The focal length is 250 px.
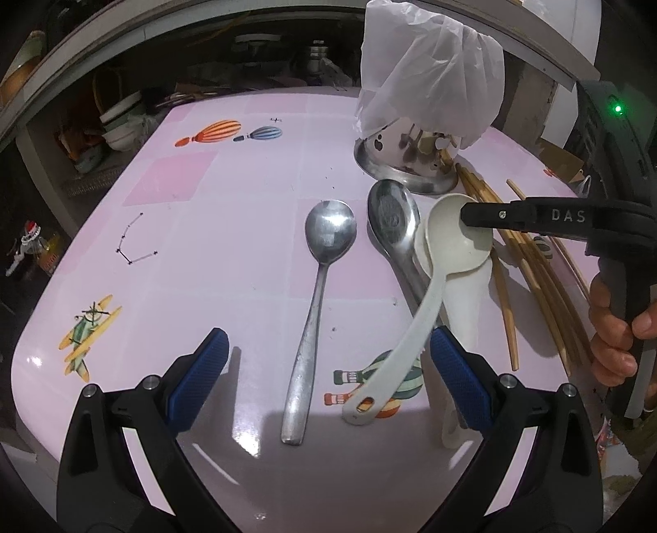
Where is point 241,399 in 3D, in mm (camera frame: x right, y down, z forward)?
(-45, 71, 109)

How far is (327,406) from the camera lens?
0.363 ft

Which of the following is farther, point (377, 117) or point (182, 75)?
point (182, 75)

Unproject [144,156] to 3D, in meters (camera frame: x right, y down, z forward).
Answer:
(-0.261, -0.146, 0.260)

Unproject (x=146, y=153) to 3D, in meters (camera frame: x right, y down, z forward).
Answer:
(-0.262, -0.153, 0.265)

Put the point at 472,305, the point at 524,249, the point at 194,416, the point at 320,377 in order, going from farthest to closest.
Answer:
the point at 524,249 → the point at 472,305 → the point at 320,377 → the point at 194,416

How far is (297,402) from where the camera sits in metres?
0.110

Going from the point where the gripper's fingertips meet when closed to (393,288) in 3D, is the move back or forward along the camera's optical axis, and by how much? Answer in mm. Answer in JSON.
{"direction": "forward", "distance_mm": 30}

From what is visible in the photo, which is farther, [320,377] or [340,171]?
[340,171]

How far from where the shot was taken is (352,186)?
0.735 feet

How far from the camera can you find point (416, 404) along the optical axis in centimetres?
11.2

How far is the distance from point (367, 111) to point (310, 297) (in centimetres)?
16.7

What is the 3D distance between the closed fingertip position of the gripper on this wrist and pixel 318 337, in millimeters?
13

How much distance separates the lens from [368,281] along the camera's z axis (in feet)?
0.534

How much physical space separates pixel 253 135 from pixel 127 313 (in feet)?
0.826

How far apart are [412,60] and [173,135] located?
33.5 centimetres

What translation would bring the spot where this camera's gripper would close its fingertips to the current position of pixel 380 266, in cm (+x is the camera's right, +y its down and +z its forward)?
(3.5, -3.1, 4.0)

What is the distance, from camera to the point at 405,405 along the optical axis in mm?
112

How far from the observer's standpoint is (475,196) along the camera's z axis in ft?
0.746

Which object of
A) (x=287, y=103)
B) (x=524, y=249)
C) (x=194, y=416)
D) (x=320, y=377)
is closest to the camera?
(x=194, y=416)

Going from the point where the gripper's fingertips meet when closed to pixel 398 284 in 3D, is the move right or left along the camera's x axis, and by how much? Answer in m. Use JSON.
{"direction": "right", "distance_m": 0.045}

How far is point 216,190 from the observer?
0.700 ft

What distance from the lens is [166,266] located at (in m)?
0.158

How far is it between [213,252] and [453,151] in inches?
9.06

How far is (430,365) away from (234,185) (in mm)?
217

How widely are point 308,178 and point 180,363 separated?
194 mm
